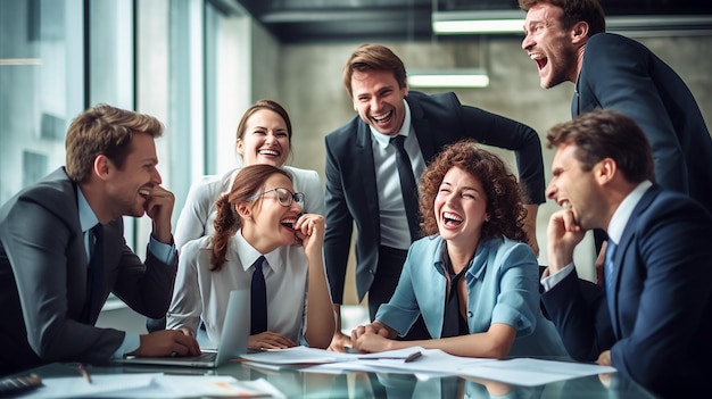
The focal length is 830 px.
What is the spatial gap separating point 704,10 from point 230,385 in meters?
7.89

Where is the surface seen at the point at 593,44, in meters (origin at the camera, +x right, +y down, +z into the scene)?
(0.70, -0.45, 2.44)

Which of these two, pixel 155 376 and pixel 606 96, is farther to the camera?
pixel 606 96

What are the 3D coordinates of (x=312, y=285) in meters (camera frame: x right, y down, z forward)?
(-0.15, 0.29, 2.78)

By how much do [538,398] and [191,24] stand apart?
22.2ft

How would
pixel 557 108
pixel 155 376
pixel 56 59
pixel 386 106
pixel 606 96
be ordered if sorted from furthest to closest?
1. pixel 557 108
2. pixel 56 59
3. pixel 386 106
4. pixel 606 96
5. pixel 155 376

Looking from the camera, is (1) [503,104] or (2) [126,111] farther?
(1) [503,104]

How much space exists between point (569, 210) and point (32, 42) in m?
3.70

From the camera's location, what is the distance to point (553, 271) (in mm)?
2125

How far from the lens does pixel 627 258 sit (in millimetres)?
1898

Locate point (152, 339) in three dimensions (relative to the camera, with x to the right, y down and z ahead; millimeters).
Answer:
(-533, 367, 2180)

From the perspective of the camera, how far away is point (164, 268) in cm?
256

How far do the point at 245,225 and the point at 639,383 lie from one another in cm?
146

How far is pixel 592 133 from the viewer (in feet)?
6.44

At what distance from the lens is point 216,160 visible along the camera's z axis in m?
8.55

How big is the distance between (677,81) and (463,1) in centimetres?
602

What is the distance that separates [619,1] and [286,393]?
7.35 metres

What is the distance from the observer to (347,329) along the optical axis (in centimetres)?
814

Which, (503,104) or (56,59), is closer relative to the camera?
(56,59)

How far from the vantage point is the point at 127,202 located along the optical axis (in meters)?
2.35

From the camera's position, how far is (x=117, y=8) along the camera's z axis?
5945 mm

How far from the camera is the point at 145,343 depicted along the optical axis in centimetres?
216

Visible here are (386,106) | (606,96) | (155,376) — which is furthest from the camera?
(386,106)
